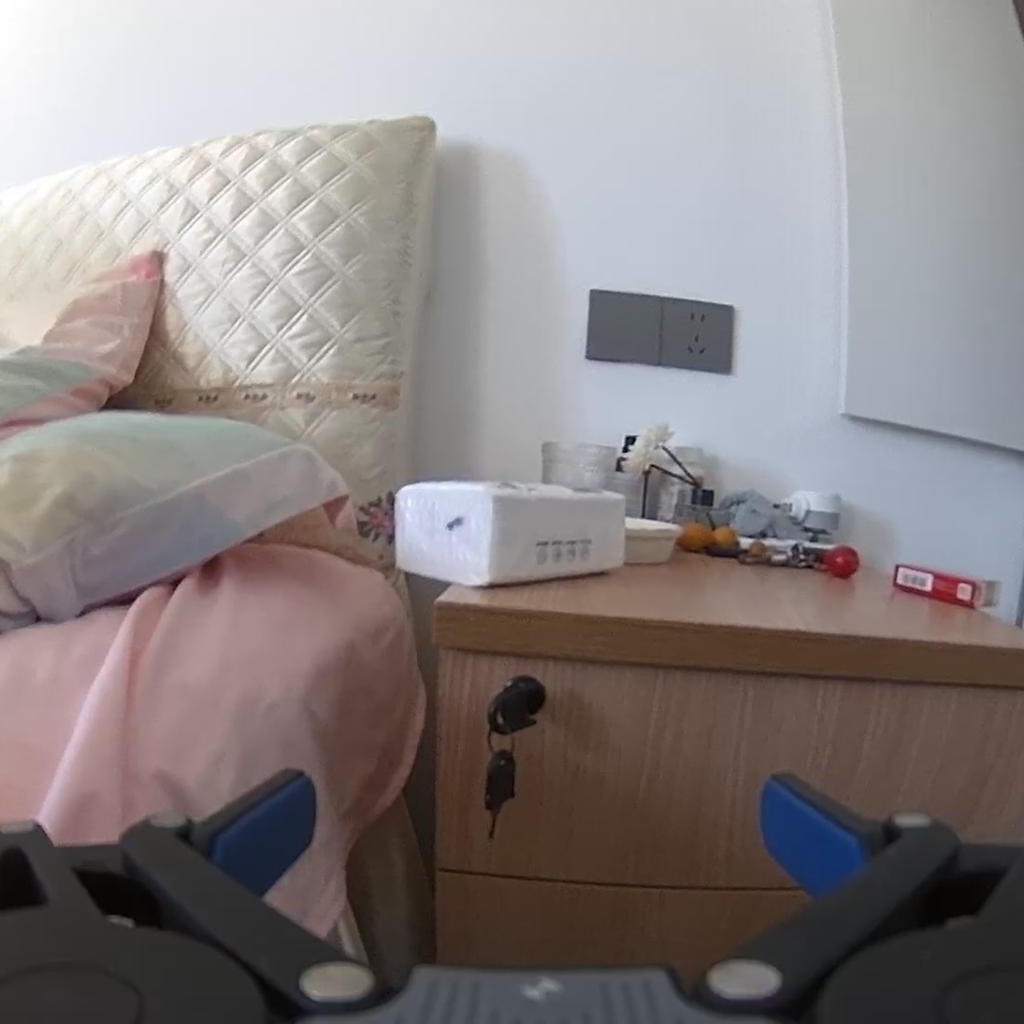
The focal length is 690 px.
What's the depth to the red ball? Give it in millimeters. Just the number. Answer: 578
Which of these is closer to the viewer: the key @ (502, 764) or the red box? Answer: key
Before the grasp: does the white tissue pack fit within a 98mm grip aperture? (yes/no) Answer: Yes.
longest dimension the white tissue pack
Give it in millimeters. Just the number. Answer: 157
What's the z-distance of the white tissue pack from the camera? Give it in millimeters. Just the number. Answer: 399
